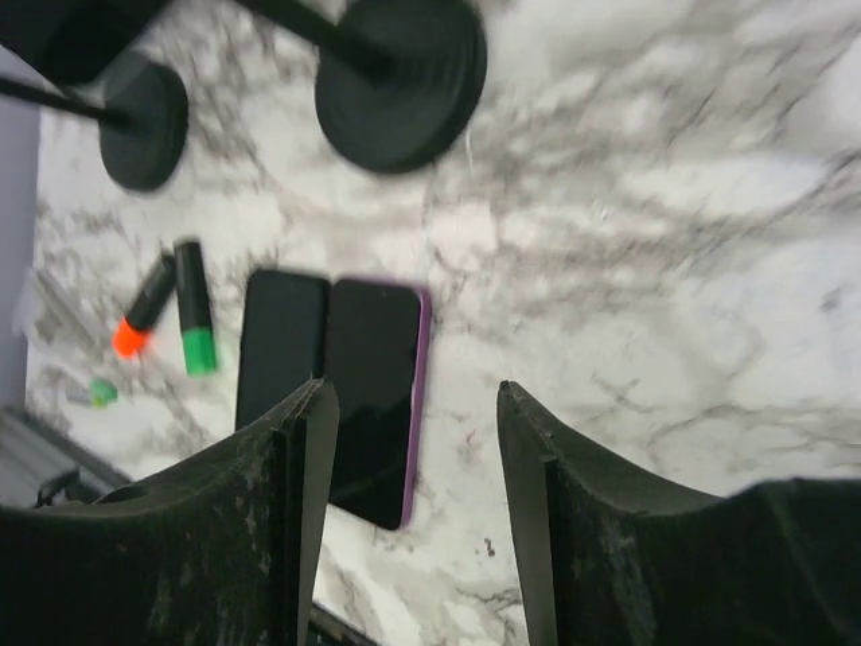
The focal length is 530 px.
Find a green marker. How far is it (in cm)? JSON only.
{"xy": [193, 292], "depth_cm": 40.1}
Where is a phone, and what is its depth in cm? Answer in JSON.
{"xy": [378, 335], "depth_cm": 30.7}
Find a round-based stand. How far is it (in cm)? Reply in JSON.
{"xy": [393, 124], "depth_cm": 29.2}
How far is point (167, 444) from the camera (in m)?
0.45
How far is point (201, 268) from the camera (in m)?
0.41
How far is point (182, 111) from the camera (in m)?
0.41
